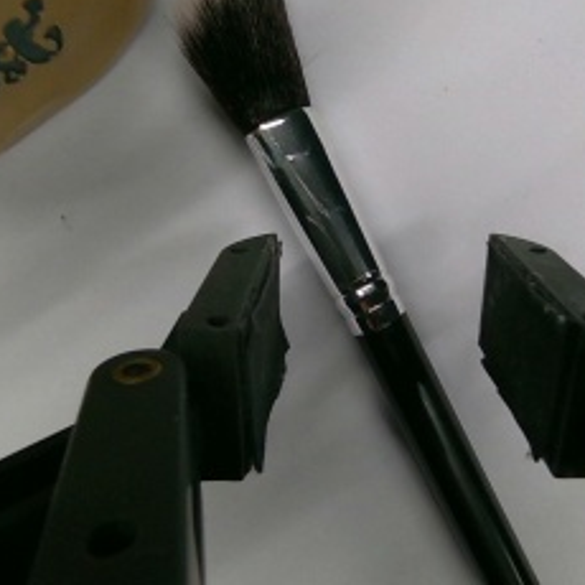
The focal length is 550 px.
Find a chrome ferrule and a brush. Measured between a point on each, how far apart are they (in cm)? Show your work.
Chrome ferrule: pixel (286, 146), depth ≈ 10.6 cm
Brush: pixel (235, 29), depth ≈ 10.3 cm
Offset across the image ≈ 2.3 cm
Depth offset = 10.6 - 10.3 = 0.3 cm
Straight-line distance = √(offset across the image² + depth offset²) = √(2.3² + 0.3²) = 2.3 cm
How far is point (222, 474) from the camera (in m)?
0.076
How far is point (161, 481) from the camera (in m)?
0.054
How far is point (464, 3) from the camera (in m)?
0.114
